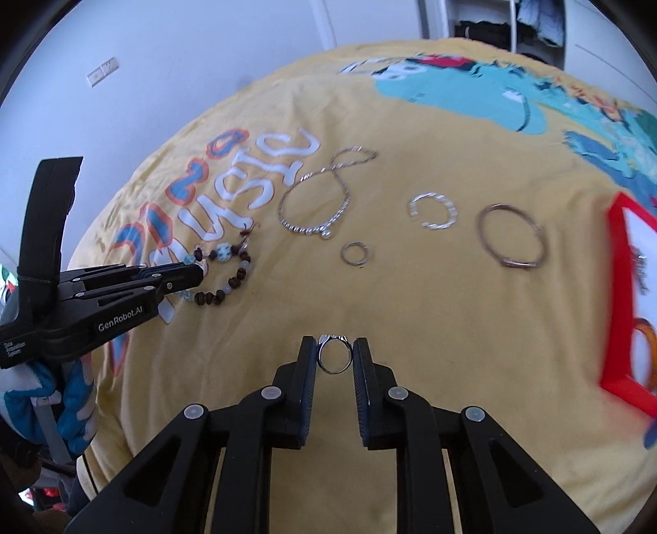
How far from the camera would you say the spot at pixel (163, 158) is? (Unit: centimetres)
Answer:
Approximately 44.2 centimetres
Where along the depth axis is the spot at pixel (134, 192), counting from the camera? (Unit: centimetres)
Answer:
Approximately 38.9 centimetres
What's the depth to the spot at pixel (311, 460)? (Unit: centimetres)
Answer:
Approximately 12.7 centimetres
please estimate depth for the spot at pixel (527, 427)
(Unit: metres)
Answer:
Approximately 0.104 metres
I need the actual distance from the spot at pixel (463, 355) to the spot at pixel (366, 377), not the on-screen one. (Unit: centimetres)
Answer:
Approximately 9.2 centimetres
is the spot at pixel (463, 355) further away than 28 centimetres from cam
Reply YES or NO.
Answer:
NO
